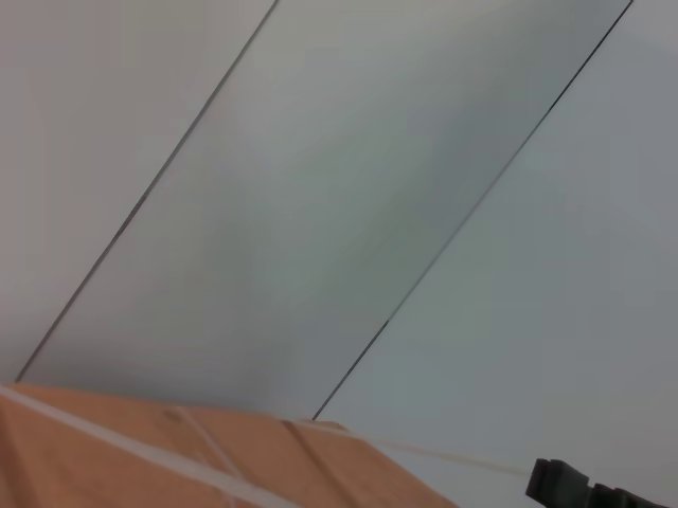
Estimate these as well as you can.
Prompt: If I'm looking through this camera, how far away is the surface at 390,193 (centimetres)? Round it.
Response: About 71 cm.

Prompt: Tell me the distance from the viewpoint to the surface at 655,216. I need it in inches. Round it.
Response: About 27 in.

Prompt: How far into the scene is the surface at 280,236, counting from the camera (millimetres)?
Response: About 669 mm.

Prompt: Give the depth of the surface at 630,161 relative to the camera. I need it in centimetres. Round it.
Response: About 70 cm.

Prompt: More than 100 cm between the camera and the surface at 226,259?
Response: No.

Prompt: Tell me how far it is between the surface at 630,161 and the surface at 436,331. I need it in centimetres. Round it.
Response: About 28 cm.

